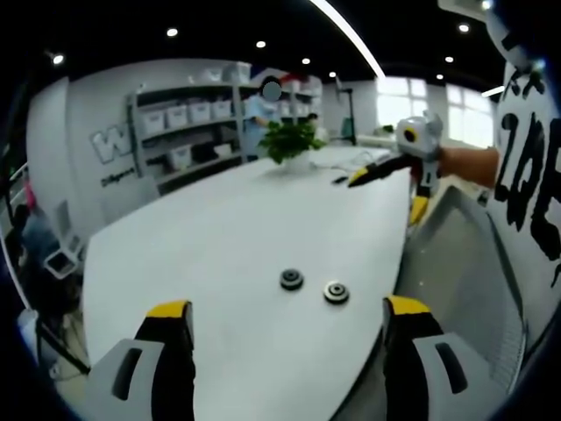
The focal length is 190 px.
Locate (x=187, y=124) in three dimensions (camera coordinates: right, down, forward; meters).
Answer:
(-1.176, -1.106, 1.854)

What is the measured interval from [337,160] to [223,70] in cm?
240.1

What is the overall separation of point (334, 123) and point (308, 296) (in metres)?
5.19

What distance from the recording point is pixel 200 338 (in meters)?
0.23

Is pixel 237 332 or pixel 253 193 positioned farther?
pixel 253 193

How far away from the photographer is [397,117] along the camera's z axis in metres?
3.64

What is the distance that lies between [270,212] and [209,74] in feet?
7.95

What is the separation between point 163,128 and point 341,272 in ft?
7.34

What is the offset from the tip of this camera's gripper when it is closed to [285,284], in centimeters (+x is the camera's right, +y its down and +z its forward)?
(0.0, 6.7, 20.1)

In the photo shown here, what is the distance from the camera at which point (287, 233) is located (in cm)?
49.3

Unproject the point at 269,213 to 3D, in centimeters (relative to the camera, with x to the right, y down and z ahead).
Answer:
(-4.6, -0.4, 61.4)

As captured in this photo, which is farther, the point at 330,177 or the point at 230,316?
the point at 330,177

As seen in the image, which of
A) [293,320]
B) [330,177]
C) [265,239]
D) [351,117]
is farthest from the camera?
[351,117]

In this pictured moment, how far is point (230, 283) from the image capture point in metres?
0.35

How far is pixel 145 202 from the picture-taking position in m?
1.02

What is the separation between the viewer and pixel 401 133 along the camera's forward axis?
0.24m

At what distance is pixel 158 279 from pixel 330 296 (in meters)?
0.39

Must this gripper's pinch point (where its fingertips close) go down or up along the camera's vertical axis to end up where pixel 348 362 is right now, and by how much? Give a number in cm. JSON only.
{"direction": "down", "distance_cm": 14.4}

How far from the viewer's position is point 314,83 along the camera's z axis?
3.79 m

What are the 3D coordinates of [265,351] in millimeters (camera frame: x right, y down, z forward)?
(-27, 198, 216)

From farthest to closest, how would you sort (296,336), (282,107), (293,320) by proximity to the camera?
1. (282,107)
2. (293,320)
3. (296,336)

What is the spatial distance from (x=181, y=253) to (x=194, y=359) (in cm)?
31.3

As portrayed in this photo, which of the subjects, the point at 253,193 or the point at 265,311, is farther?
the point at 253,193

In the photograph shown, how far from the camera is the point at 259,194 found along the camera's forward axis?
2.610 feet

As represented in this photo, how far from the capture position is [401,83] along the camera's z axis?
3.20m

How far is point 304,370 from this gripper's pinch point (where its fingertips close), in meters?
0.17

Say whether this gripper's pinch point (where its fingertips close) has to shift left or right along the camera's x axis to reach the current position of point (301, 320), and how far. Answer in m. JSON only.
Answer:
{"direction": "right", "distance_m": 0.025}
